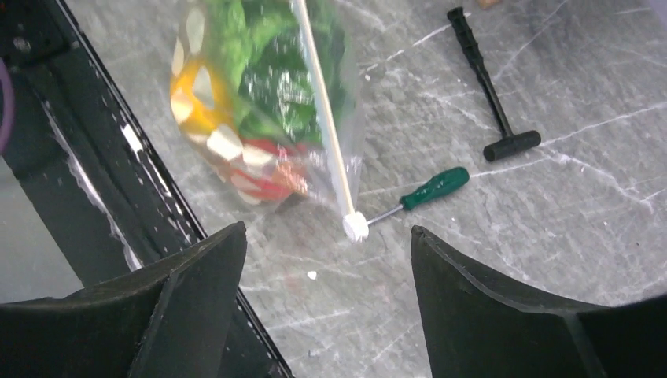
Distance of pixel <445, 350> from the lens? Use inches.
I'd say 3.9 in.
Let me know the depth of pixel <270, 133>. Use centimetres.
Depth: 21.4 cm.
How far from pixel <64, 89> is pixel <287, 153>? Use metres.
Approximately 0.310 m.
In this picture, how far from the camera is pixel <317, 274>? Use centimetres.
Looks like 38.1 cm.
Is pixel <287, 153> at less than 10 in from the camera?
yes
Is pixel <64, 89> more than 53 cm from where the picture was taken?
no
